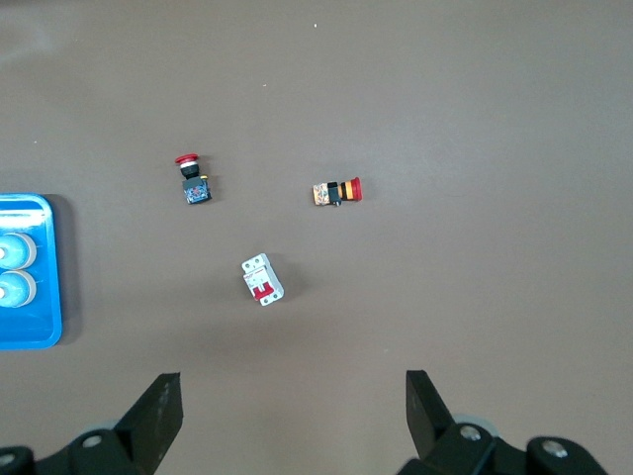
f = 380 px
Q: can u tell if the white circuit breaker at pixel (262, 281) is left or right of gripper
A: left
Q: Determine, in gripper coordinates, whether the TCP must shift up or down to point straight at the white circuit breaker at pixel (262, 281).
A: down
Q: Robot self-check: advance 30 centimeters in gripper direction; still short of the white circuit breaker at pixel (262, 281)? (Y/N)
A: Y
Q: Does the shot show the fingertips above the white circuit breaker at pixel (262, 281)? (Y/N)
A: N
